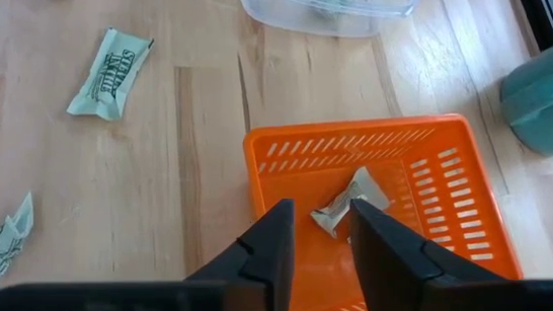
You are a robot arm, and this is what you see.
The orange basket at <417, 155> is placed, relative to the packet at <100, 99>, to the right in this shot.
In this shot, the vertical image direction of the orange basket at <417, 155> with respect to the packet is down.
